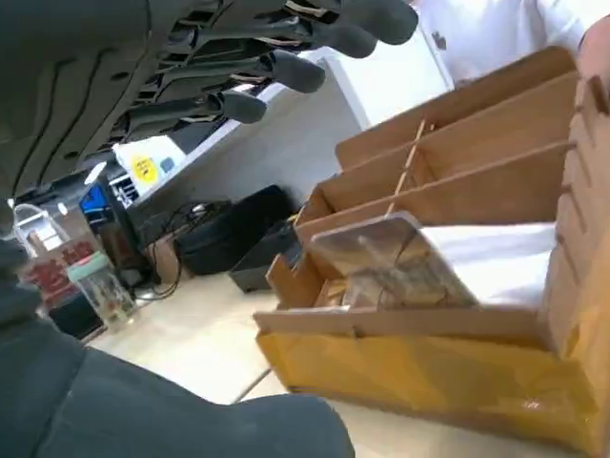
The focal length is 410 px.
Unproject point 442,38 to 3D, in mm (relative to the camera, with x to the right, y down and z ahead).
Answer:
(261, -360, 770)

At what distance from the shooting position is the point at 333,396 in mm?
263

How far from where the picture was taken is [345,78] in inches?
17.81

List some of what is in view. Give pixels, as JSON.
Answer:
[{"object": "card", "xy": [496, 266]}, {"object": "box", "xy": [477, 373]}]

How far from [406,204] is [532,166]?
7.1cm

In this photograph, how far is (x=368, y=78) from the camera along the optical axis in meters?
0.47

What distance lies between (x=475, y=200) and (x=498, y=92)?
0.08 meters

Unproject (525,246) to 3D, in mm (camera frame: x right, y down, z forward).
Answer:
(101, 8, 184)

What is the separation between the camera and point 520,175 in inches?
7.56

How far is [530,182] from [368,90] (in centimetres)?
30.7

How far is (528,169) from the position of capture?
0.619ft

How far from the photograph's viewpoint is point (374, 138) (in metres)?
0.32

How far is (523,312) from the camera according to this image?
0.14 m

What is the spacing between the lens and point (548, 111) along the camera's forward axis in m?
0.21
